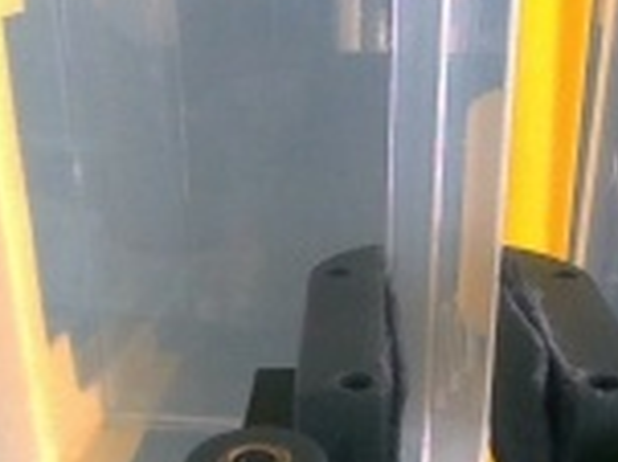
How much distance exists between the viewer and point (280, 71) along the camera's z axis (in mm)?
161

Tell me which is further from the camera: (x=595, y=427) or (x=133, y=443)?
(x=133, y=443)

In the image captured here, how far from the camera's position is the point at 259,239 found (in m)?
0.169

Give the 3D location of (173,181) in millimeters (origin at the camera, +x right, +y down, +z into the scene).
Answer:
(-24, -9, 165)

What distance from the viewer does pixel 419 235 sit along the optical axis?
0.294 ft

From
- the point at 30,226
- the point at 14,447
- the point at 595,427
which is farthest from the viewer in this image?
the point at 30,226

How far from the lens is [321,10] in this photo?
0.154 meters

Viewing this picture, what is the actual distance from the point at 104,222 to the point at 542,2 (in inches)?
3.46

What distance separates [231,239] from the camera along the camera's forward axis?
168 mm

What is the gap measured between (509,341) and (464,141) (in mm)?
23

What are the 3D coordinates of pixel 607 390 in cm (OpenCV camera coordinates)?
(2.7, 1.4, 7.8)

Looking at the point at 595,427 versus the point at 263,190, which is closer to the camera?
the point at 595,427

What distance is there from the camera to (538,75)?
0.136 m

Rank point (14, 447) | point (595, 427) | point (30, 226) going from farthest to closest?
point (30, 226) > point (14, 447) > point (595, 427)

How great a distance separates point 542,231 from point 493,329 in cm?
5.7

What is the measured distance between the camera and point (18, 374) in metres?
0.134

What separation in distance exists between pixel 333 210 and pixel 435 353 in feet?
0.248

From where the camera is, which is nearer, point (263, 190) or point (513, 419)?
point (513, 419)

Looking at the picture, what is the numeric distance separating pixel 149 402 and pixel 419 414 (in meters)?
0.093

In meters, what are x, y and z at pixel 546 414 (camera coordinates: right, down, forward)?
(0.023, 0.018, 0.083)

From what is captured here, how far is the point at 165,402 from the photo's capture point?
0.579 ft

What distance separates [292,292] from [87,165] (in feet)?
0.146

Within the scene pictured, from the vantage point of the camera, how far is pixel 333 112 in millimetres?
160
